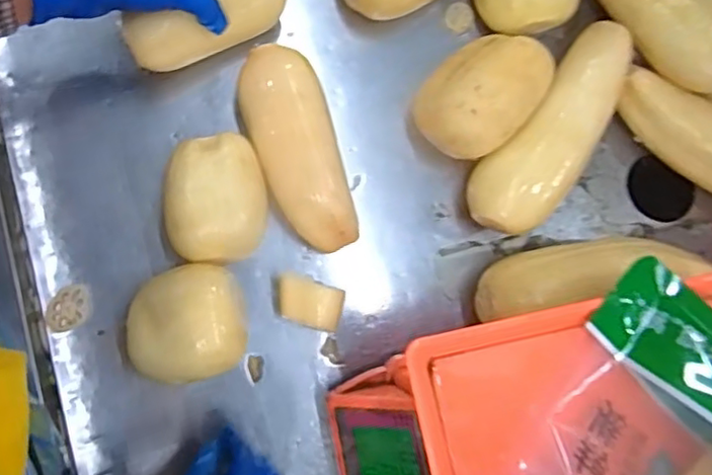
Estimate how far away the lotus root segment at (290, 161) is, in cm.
51.2
